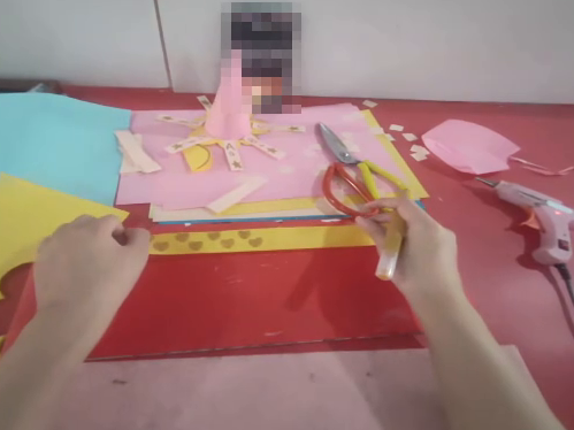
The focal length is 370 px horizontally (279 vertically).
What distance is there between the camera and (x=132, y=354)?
29.7cm

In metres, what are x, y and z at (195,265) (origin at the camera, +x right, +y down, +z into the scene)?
(-0.086, 0.061, 0.342)

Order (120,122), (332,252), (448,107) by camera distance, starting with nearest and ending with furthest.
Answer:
(332,252) < (120,122) < (448,107)

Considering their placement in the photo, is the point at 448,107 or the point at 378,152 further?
the point at 448,107

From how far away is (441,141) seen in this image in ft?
1.628

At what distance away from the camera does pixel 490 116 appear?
584mm

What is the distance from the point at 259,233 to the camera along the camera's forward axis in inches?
14.07

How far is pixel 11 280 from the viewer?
0.313 metres

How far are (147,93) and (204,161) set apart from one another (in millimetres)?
205

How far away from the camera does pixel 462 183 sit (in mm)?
469

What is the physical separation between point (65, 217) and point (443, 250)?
1.154 ft

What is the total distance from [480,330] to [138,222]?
0.319 meters

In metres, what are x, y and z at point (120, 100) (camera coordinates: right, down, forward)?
(-0.238, -0.217, 0.483)

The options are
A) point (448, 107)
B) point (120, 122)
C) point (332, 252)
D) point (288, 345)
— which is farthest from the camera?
point (448, 107)

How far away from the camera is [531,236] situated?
1.421 ft

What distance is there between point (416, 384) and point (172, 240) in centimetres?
25.6

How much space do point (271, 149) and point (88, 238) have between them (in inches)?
10.39

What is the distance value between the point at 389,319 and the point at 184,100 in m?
0.452

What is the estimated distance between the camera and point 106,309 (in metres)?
0.259

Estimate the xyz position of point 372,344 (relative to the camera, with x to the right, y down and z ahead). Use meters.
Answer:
(0.070, 0.142, 0.330)

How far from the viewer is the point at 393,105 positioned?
0.567m

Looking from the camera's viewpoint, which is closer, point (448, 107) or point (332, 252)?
point (332, 252)
